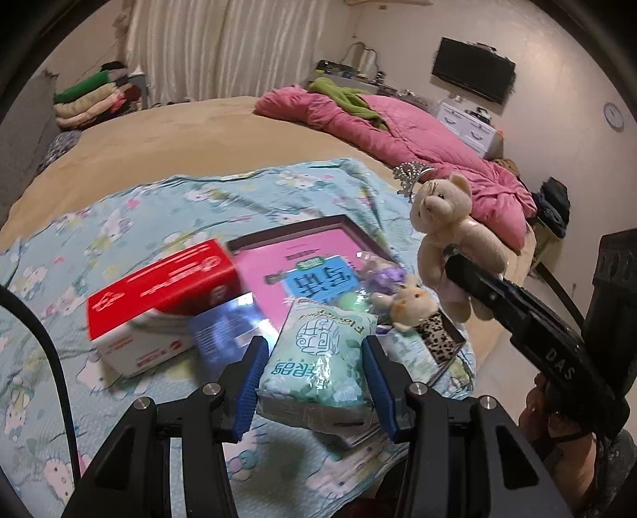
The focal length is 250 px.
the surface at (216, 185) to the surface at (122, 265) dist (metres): 0.28
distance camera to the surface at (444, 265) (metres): 0.15
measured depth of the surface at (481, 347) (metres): 0.34
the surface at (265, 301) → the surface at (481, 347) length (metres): 0.37
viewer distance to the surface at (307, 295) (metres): 0.33
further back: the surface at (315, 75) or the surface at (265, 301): surface at (315, 75)
